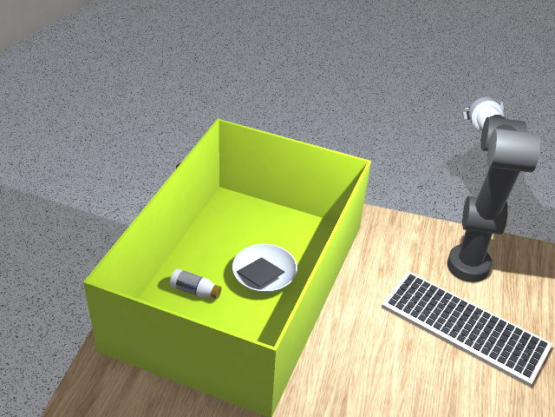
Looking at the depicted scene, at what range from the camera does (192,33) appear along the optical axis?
167.60 inches

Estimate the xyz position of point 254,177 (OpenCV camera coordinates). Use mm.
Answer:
(-60, -80, 1885)

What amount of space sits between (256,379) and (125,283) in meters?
0.379

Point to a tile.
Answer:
(260,272)

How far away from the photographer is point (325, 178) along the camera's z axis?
179.5 cm

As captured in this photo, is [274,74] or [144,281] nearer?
[144,281]

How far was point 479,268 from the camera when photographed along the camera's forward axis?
1727 mm

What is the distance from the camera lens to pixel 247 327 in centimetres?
160.6

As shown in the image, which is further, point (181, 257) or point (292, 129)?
point (292, 129)

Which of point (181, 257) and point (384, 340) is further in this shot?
point (181, 257)

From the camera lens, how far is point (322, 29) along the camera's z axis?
435.7 cm

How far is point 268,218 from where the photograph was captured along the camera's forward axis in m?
1.872

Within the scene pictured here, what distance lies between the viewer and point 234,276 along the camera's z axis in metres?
1.717

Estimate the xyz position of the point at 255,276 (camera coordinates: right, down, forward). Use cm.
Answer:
(-5.1, 15.7, 167.8)

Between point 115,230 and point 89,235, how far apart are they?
106 millimetres

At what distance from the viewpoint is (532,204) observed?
3.250 meters

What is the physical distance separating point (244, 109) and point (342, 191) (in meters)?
1.989

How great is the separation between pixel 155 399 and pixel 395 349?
52.3 cm

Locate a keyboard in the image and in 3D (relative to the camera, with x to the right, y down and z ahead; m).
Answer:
[468,327], at (0.425, 0.265, 1.615)
